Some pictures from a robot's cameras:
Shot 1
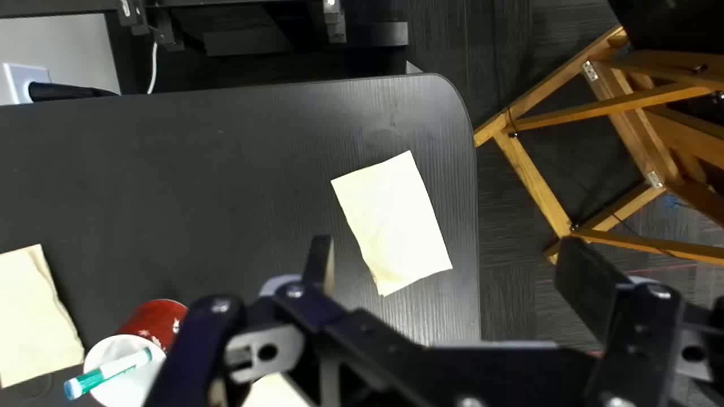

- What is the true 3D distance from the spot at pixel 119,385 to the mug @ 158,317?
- Roughly 8.3 cm
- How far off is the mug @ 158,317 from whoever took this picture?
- Roughly 49.6 cm
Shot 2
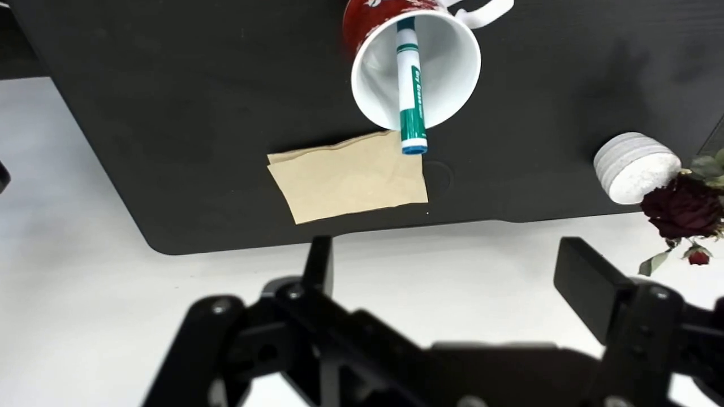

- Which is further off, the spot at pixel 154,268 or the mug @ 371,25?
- The spot at pixel 154,268
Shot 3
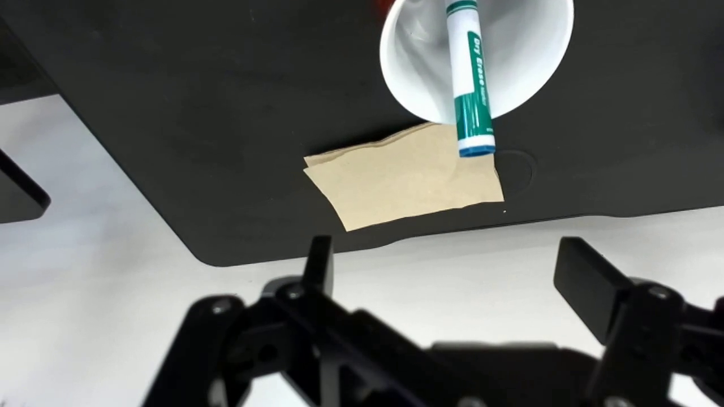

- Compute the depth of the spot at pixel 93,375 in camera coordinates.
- Roughly 58.7 cm
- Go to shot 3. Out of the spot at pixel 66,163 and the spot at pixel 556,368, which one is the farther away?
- The spot at pixel 66,163
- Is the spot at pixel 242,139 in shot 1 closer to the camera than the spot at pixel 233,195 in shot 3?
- Nope
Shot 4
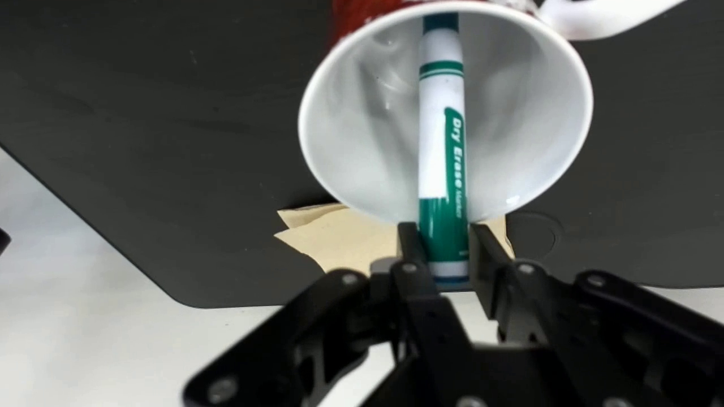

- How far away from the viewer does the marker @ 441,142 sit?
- Roughly 15.3 cm
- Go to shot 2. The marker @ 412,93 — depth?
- Roughly 29.7 cm
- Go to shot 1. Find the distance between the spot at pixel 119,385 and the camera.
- Roughly 47.7 cm
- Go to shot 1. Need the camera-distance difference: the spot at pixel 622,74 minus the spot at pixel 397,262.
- Roughly 61.9 cm
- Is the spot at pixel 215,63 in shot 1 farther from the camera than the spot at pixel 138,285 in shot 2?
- Yep
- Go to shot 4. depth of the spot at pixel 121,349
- Roughly 58.9 cm
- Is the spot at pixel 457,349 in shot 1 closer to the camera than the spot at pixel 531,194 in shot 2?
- Yep
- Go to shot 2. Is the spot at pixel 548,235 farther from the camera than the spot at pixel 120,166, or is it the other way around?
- The spot at pixel 548,235
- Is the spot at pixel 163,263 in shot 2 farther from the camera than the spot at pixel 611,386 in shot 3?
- Yep
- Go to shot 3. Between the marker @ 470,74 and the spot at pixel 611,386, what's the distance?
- Roughly 16.7 cm
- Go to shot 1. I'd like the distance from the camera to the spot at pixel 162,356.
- Roughly 48.9 cm
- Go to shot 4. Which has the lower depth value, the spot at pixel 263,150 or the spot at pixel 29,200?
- The spot at pixel 263,150
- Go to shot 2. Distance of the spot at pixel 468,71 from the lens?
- Roughly 30.5 cm
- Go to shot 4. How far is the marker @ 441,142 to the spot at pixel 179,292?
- Roughly 35.5 cm
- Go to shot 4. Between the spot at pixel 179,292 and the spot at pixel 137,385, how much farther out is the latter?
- Roughly 14.0 cm
